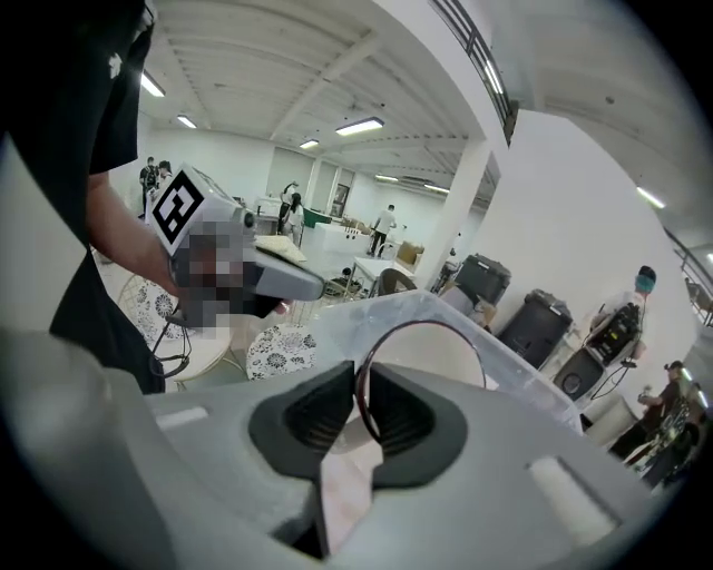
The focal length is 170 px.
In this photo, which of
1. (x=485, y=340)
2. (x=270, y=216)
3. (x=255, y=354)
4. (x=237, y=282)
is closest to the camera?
(x=237, y=282)

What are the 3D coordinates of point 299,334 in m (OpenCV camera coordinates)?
(-0.305, 0.272, 0.793)

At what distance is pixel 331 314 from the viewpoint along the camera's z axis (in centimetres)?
32.5

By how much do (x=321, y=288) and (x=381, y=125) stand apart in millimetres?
2679

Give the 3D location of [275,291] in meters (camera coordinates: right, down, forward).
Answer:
(-0.075, 0.010, 0.141)

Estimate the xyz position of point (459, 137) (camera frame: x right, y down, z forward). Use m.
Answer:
(1.476, -2.122, 1.815)

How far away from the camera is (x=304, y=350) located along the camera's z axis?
748 mm

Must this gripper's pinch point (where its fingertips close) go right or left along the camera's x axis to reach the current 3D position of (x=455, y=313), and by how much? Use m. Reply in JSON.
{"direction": "right", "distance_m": 0.298}

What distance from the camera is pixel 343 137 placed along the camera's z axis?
131.40 inches

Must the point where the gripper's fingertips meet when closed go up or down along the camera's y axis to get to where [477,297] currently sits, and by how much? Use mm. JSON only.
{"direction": "down", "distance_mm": 103}

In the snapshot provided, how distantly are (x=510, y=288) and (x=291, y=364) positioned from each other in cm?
273.3

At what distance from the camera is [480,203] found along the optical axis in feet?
12.489

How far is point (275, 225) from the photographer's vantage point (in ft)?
10.288

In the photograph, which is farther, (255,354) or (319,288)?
(255,354)

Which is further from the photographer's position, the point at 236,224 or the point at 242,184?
the point at 242,184

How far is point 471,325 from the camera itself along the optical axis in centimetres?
43.0

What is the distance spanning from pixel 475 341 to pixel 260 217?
11.484 ft

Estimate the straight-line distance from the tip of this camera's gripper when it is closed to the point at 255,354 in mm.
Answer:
693

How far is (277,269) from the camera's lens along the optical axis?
137mm

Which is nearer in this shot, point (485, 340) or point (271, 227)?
point (485, 340)

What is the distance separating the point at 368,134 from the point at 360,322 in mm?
3973

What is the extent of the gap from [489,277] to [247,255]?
211.5 cm

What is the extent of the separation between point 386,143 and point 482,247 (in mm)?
2778

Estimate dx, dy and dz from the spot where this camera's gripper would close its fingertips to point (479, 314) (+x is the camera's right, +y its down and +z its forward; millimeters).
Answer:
(1052, 245, 1165)

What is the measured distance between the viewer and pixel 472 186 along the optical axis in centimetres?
155.7

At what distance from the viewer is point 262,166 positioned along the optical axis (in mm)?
4476

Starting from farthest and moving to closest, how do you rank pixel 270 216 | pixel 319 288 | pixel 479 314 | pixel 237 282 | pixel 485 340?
pixel 270 216 → pixel 479 314 → pixel 485 340 → pixel 319 288 → pixel 237 282
